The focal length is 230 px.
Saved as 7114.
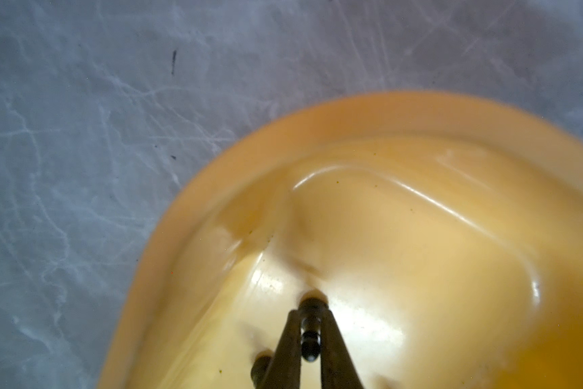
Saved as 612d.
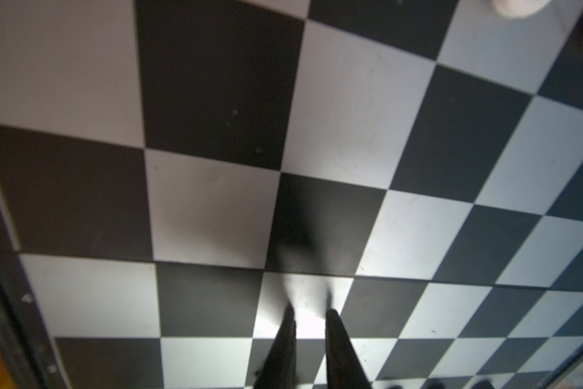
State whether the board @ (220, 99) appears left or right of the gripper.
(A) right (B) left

B

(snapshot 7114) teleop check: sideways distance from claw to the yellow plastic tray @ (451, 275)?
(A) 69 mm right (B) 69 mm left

A

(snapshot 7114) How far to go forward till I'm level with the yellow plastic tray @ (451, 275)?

19 mm.

